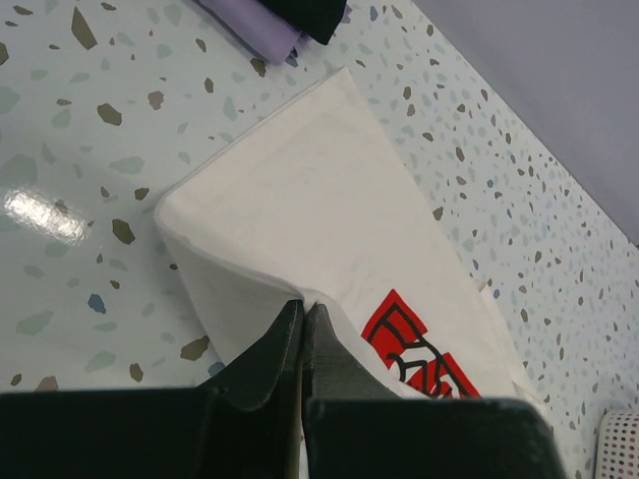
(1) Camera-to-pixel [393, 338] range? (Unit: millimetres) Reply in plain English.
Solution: Maybe 427 mm.
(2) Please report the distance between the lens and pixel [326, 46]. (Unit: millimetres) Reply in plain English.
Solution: About 436 mm from the camera.
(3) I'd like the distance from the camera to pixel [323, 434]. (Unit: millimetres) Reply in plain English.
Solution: About 31 mm from the camera.
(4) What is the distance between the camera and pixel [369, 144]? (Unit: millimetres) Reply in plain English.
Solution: Maybe 448 mm.
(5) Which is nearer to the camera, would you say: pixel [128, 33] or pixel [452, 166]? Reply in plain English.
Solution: Going with pixel [128, 33].
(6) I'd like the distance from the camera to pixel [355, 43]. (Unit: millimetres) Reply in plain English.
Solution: Somewhere near 460 mm.
